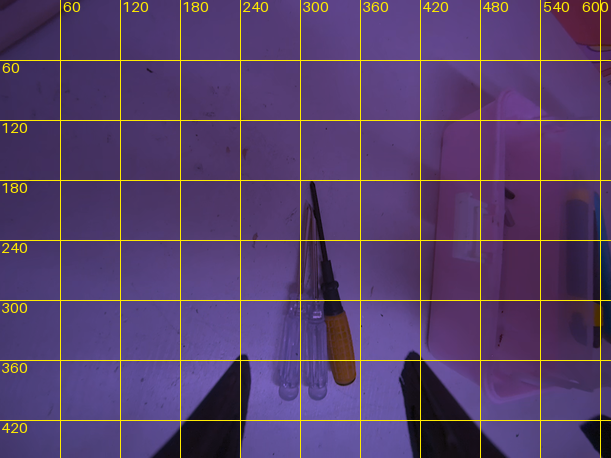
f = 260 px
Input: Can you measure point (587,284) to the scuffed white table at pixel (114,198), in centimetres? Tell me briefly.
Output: The estimated distance from the scuffed white table at pixel (114,198) to point (587,284) is 39.1 cm.
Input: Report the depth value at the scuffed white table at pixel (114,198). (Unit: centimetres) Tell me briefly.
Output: Looking through the camera, the scuffed white table at pixel (114,198) is about 17.5 cm away.
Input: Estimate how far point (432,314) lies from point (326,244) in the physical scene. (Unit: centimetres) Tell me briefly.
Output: The distance separating point (326,244) and point (432,314) is roughly 14.3 cm.
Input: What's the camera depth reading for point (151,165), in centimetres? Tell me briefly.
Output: The camera sees point (151,165) at a depth of 18.3 cm.
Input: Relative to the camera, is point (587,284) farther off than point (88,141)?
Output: Yep.
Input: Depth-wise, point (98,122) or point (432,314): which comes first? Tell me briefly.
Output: Of point (98,122) and point (432,314), nearest the camera position is point (98,122).
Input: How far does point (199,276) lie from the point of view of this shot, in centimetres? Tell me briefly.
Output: The range from the camera to point (199,276) is 19.2 cm.
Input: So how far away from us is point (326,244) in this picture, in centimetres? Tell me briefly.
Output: Point (326,244) lies at roughly 22.9 cm from the camera.
